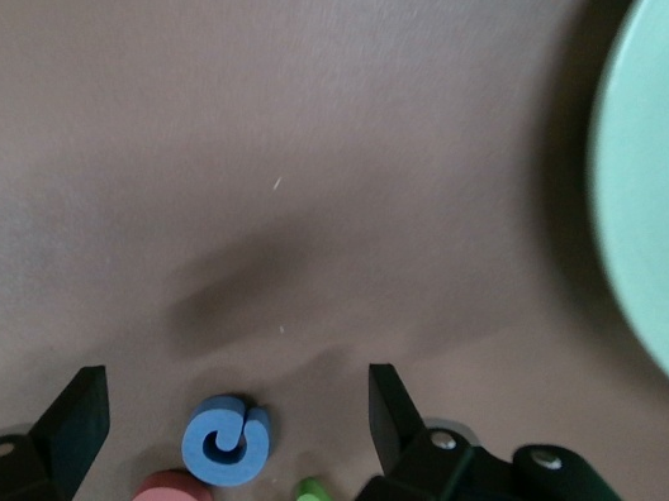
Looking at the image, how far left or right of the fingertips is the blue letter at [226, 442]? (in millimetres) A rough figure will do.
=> Left 5 mm
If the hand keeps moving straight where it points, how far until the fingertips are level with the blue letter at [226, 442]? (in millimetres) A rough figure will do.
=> 9 mm
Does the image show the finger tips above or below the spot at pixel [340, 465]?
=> Above
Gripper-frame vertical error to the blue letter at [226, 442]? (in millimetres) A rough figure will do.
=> Down 30 mm
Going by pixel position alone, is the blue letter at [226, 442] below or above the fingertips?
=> Below
